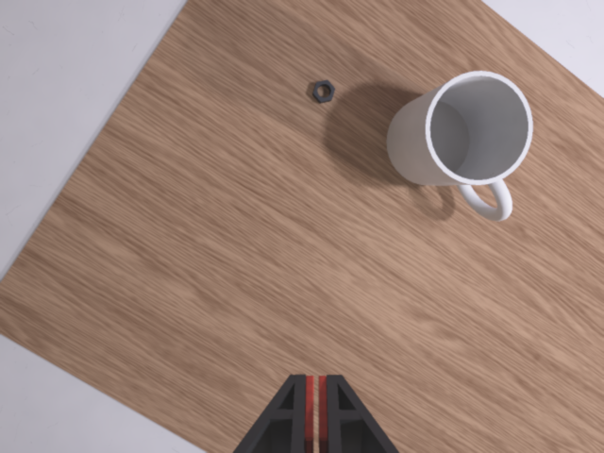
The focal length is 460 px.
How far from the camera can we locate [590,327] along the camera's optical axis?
0.422 m

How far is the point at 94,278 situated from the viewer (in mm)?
373

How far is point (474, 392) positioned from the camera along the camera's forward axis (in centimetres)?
41.6

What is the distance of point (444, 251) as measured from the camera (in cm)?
40.1

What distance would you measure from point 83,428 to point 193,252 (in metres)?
0.174

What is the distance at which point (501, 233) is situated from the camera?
1.330 feet

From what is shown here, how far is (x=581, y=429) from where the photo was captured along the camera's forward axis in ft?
1.411

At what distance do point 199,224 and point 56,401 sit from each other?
0.618 feet

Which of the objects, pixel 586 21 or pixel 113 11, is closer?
pixel 113 11

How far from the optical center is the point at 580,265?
41.6 centimetres

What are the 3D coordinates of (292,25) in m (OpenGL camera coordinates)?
(-0.008, 0.162, -0.372)

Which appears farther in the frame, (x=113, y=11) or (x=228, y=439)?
(x=228, y=439)

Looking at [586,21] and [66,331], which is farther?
[586,21]

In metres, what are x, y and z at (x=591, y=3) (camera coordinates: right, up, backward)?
(0.250, 0.193, -0.399)

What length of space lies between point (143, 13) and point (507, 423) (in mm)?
469

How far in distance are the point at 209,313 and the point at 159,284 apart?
0.156 ft

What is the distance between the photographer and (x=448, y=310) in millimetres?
407
